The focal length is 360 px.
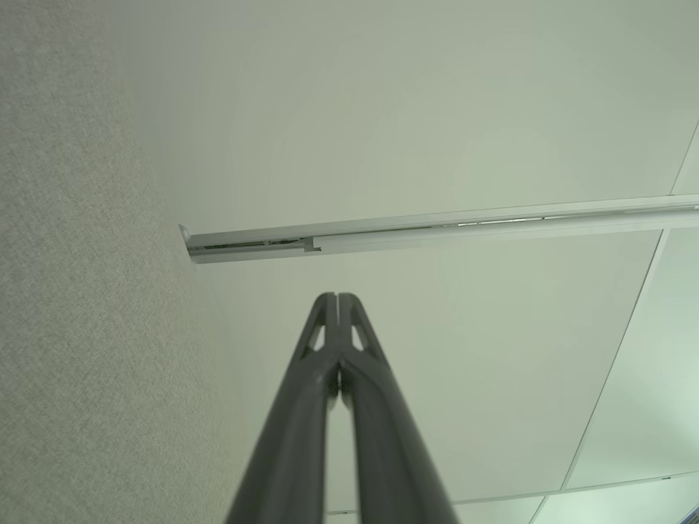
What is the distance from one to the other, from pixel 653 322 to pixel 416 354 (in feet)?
1.93

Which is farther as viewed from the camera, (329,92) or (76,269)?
(329,92)

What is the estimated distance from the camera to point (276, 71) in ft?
1.97

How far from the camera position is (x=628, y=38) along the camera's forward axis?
1.878 ft

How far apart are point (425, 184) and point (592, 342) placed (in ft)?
2.02

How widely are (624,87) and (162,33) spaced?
0.78 metres

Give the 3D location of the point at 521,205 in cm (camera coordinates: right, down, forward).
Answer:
(35.3, -11.6, 72.8)

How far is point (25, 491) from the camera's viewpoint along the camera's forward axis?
151mm

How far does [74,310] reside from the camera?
0.659ft

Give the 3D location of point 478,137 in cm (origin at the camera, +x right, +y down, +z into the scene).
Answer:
(24.7, -23.7, 68.4)

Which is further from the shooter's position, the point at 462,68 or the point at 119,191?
the point at 462,68

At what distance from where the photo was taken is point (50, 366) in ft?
0.58

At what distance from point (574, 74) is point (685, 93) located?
206mm

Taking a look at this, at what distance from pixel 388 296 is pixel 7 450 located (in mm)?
716

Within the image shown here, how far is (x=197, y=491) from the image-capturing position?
32.1 centimetres

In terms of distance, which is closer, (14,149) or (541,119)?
(14,149)

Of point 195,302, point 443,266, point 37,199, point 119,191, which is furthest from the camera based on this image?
point 443,266

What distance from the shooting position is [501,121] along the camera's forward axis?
2.179 feet

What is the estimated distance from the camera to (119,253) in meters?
0.26

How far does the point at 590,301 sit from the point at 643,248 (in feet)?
0.51

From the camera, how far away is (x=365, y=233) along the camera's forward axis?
75.2cm

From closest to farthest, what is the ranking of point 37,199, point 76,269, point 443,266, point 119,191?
point 37,199, point 76,269, point 119,191, point 443,266

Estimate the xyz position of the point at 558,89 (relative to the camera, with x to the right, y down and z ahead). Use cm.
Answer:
(36.4, -30.1, 62.1)
